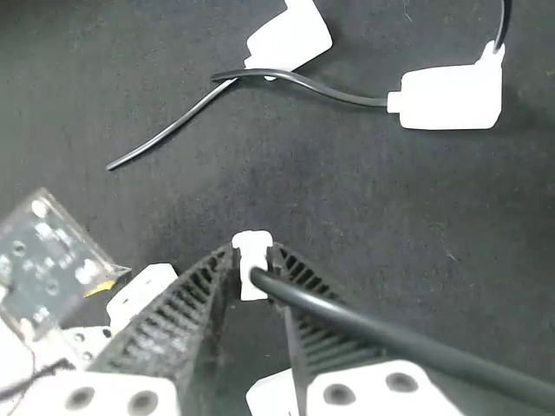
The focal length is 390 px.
> What's the straight distance from the small white plug at <251, 263> over to the spot at pixel <154, 290>?
5.4 inches
> Figure out whether the small white plug at <251, 263> or the spot at pixel <381, 35> is nearer the camera.
the small white plug at <251, 263>
> From this vantage point, how far off is the spot at pixel <336, 191>?
9.4 inches
> Say the depth of the spot at pixel <296, 13>.
9.4 inches
> Does the spot at pixel <466, 143> lie beyond 4 inches of the camera?
yes
